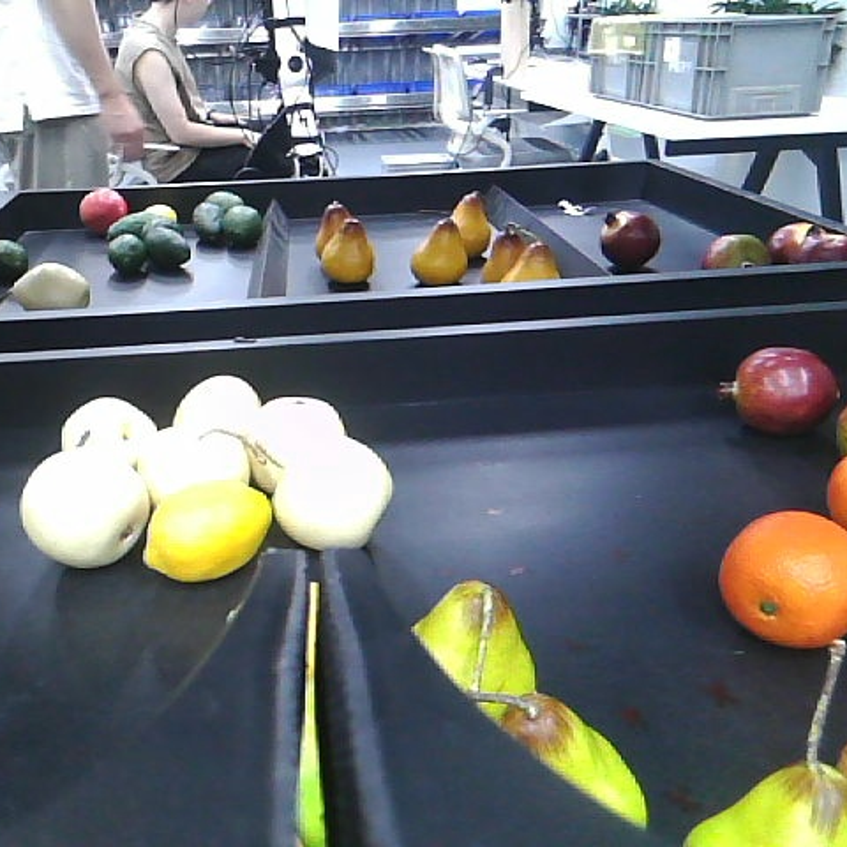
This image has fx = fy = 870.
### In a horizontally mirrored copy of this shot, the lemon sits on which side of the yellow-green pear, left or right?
right

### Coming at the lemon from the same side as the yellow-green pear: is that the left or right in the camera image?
right

